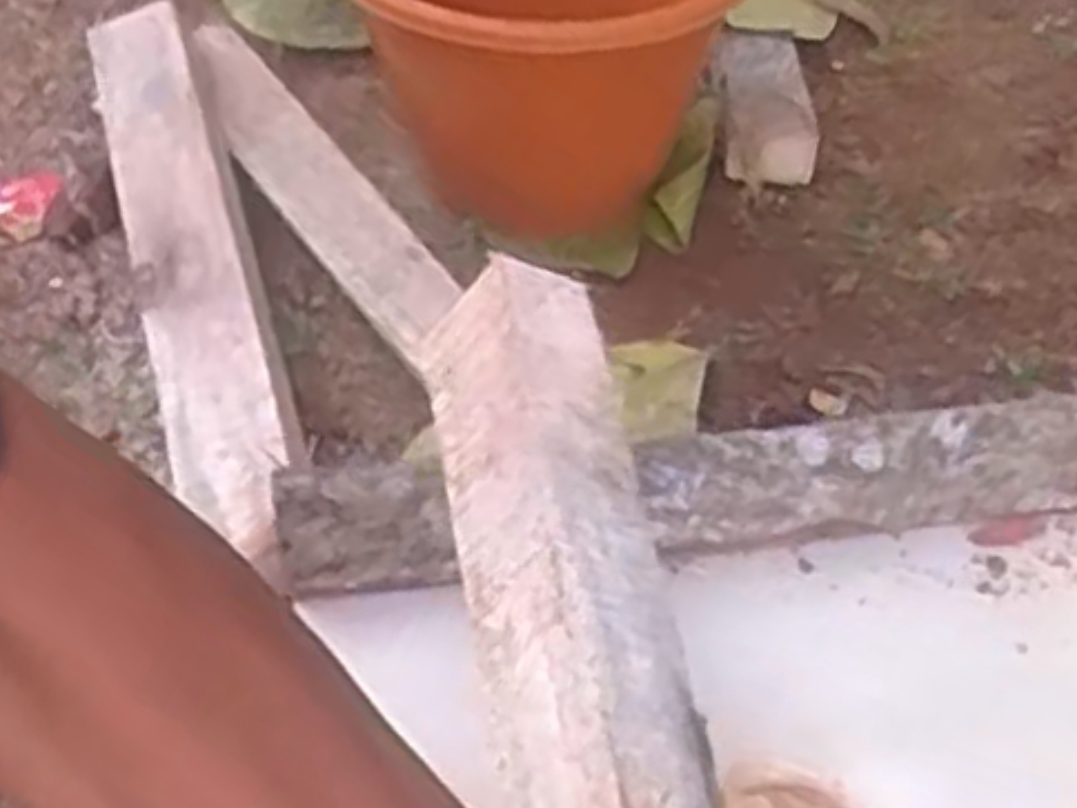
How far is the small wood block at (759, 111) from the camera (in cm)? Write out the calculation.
Opposite edges: (756, 34), (776, 189)
Physical span ≈ 10.4 cm
Span in the image = √((776 − 756)² + (189 − 34)²) = 156 px
Focal length ≈ 1430 px
Distance from the camera = focal length × physical span ÷ span in the image = 1430 × 10.4 ÷ 156 = 95.3 cm
